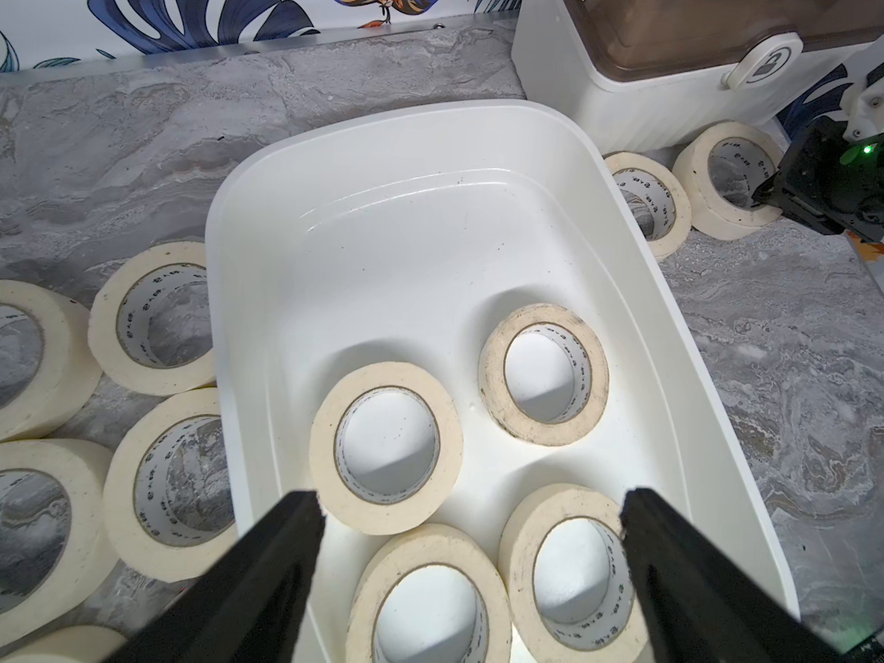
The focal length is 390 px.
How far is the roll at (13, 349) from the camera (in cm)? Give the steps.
Physical span: about 11.0 cm
Opposite edges: (13, 281), (13, 439)
Apparent span = 439 - 281 = 158 px
Depth = focal length * physical span / apparent span = 390 * 11.0 / 158 = 27.2 cm
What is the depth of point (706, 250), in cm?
43.3
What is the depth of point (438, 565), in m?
0.278
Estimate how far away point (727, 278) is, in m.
0.426
